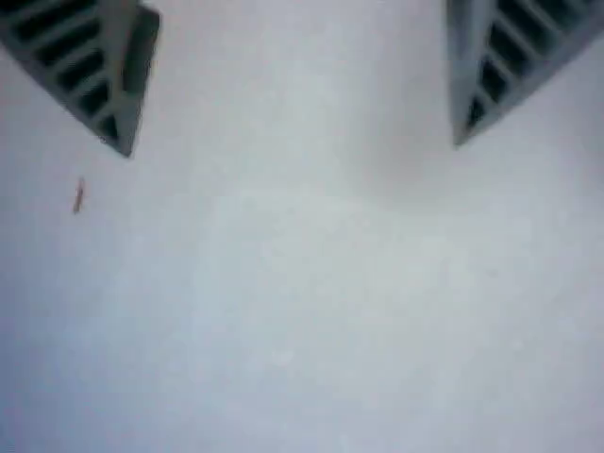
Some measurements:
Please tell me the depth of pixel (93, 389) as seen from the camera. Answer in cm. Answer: ~14.1 centimeters
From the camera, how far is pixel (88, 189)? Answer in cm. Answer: ~16.4 centimeters
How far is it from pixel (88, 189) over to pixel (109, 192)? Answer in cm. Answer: ~0.8 centimeters
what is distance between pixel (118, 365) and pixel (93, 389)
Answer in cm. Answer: ~1.0 centimeters
